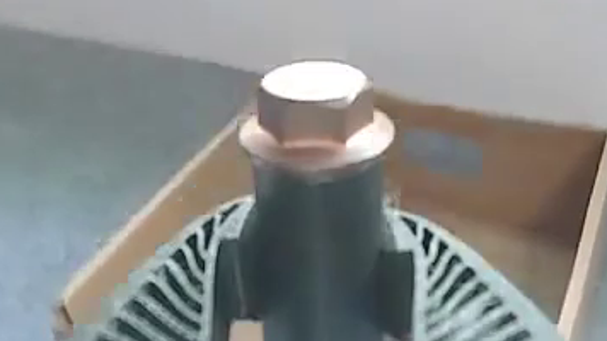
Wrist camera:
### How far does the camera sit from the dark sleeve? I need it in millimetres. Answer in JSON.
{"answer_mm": 110}

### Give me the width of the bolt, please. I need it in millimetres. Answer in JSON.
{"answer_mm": 17}

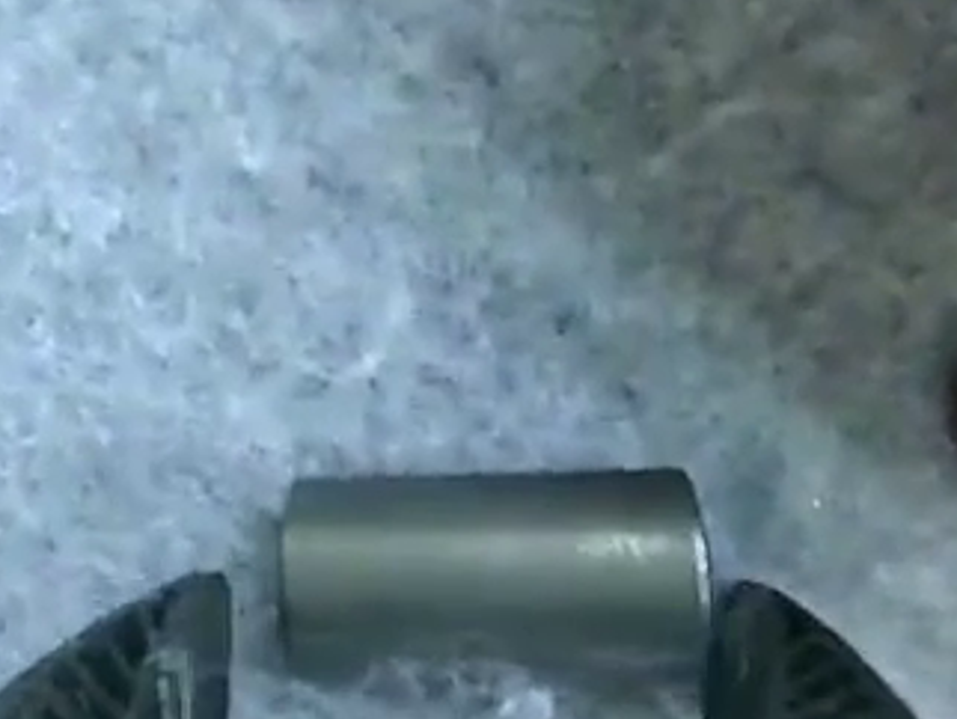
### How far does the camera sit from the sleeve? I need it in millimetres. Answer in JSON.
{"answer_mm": 111}

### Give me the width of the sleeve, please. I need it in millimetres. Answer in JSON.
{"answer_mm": 15}

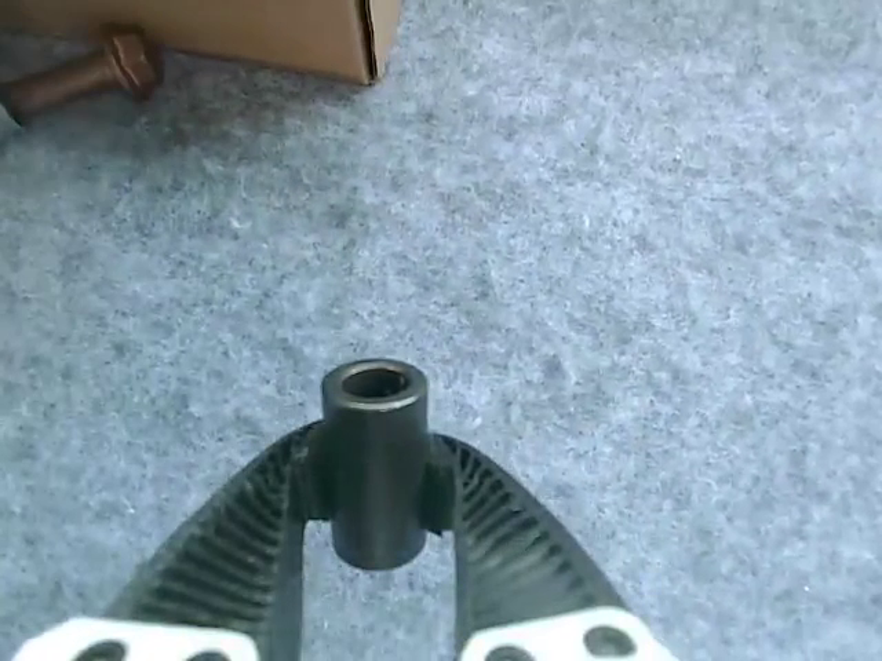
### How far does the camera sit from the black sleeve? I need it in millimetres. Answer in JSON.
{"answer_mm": 102}

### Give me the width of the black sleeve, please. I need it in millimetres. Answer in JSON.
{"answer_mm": 20}

